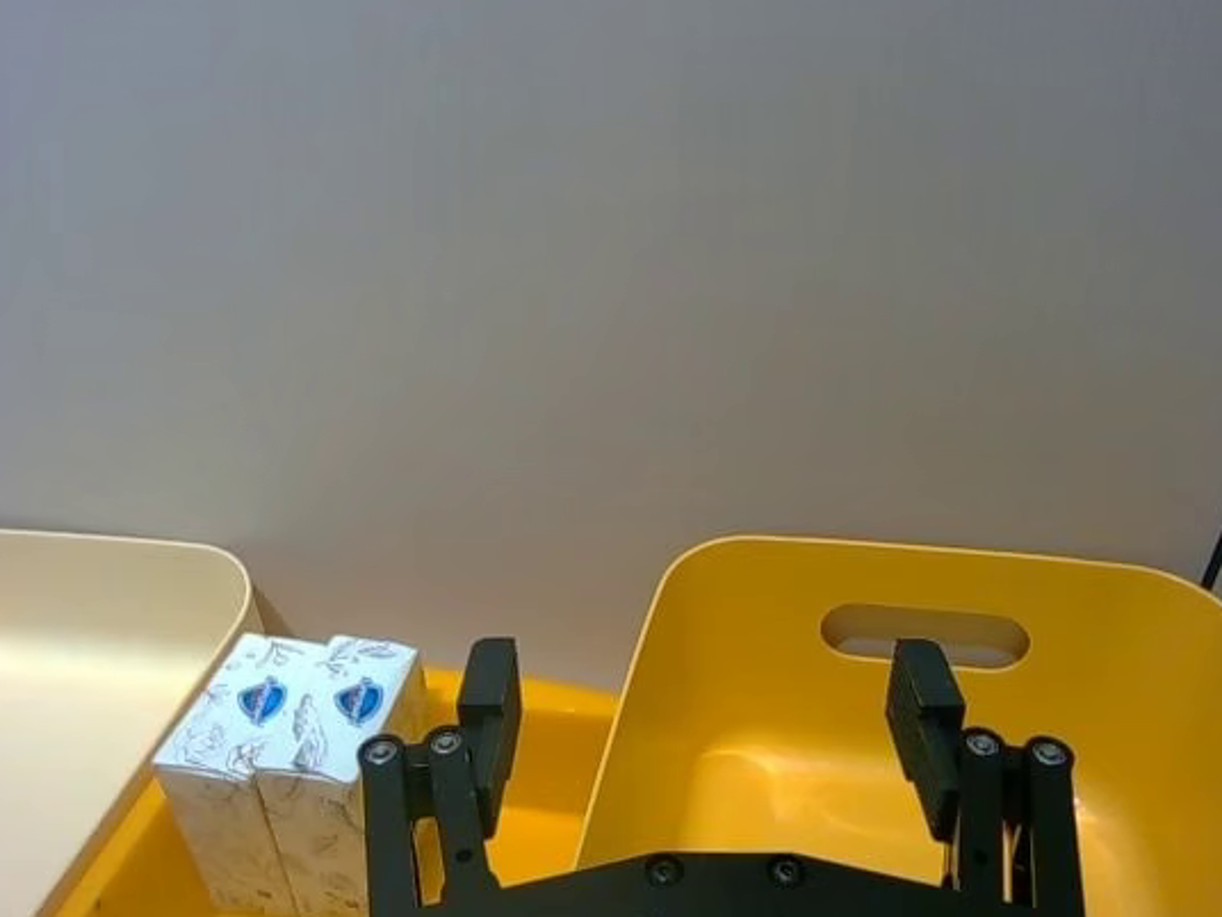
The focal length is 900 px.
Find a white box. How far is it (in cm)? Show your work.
Location: (365, 687)
Endpoints: (294, 900), (372, 642)
Span in pixels = √((372 − 294)² + (900 − 642)²) = 270 px
Physical span ≈ 10.3 cm
Depth = focal length × physical span ÷ span in pixels = 900 × 10.3 ÷ 270 = 34.3 cm
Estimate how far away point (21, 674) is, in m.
0.470
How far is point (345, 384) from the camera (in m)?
0.350
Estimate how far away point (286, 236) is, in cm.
31.5
